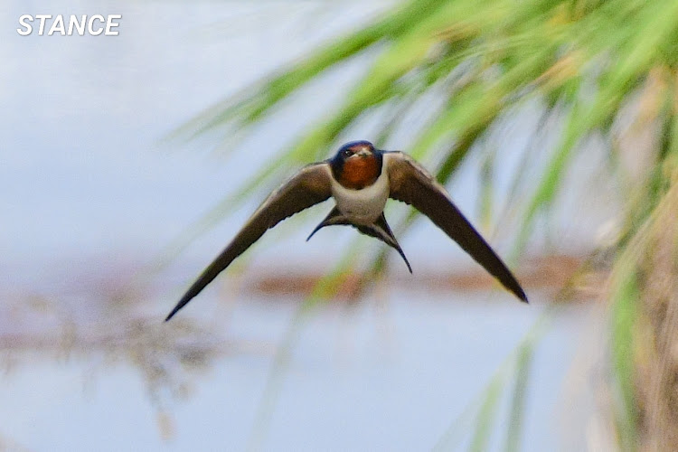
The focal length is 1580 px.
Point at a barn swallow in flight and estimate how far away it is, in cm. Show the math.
Location: (361, 209)
Edge pixels: (252, 214), (456, 206)
Size in the image = sqrt((456 - 252)**2 + (214 - 206)**2) = 204 px
Actual size ~ 12.7 cm
Distance from the camera = focal length * actual size / size in the image = 1580 * 12.7 / 204 = 98.4 cm
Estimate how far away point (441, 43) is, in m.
1.25
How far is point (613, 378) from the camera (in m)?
1.17
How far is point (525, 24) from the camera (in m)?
1.20
